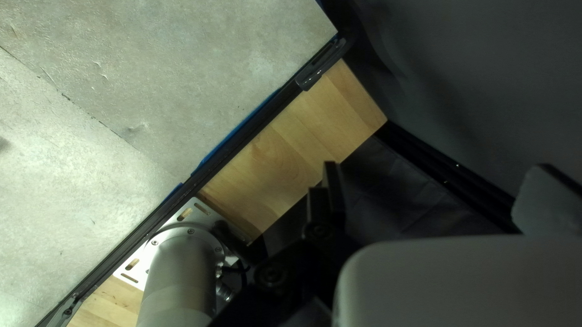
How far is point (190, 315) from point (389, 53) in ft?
1.562

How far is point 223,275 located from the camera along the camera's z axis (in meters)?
0.531

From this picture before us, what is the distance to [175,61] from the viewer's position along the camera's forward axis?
40.8 centimetres

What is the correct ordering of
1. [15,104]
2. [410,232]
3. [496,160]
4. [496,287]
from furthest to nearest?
[410,232]
[496,160]
[15,104]
[496,287]

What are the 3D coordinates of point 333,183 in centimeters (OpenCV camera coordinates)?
(1.7, 0.8, 12.6)

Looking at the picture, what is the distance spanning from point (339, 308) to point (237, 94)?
400 millimetres

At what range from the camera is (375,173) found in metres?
0.752

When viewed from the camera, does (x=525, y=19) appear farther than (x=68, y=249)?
No

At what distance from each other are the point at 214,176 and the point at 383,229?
0.356 meters

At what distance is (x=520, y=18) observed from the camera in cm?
27.6

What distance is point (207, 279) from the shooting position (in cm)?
42.5

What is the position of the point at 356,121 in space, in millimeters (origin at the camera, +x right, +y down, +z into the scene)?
(102, -66, 500)

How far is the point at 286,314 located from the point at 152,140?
0.398m

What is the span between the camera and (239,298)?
93 millimetres

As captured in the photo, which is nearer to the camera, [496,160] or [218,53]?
[218,53]

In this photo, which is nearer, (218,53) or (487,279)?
(487,279)

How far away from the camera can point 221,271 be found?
0.518 meters

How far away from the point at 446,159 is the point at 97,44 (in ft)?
1.954

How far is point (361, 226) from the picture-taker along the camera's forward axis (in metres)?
0.691

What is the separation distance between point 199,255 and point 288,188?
168 mm

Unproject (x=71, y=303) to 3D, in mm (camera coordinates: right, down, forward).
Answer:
(-333, 212, 492)

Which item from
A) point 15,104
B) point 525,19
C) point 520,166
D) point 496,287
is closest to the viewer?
point 496,287

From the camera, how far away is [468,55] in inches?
14.41
